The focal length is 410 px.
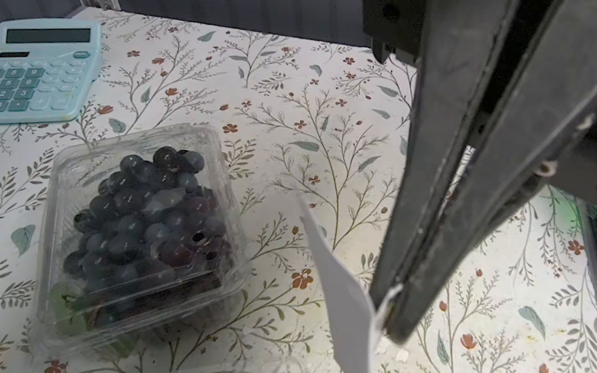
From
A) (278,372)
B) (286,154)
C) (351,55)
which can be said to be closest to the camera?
(278,372)

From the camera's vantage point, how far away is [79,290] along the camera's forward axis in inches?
11.48

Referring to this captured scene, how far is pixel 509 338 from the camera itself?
0.304 meters

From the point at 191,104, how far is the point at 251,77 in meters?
0.084

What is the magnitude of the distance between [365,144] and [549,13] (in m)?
0.380

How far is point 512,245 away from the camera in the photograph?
358 millimetres

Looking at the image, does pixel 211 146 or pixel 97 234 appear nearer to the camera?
pixel 97 234

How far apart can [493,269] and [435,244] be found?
0.307 m

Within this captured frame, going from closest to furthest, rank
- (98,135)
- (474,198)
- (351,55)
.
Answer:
(474,198) < (98,135) < (351,55)

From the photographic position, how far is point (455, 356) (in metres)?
0.300

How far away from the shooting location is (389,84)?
53.6 centimetres

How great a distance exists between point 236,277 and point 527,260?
253 millimetres

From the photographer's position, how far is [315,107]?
0.512m

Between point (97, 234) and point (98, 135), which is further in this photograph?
point (98, 135)

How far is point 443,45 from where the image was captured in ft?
0.283

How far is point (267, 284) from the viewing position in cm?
35.6

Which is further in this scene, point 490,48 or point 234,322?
point 234,322

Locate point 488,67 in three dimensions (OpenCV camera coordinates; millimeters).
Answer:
(41, -24, 83)

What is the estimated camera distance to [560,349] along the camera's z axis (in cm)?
29.4

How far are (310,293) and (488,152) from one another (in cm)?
28.2

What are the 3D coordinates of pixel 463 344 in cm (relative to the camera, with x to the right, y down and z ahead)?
(12.9, 11.5, 30.5)

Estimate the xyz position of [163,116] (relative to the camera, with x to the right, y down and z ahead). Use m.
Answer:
(-0.151, -0.076, 0.515)

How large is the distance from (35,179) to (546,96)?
48.8cm
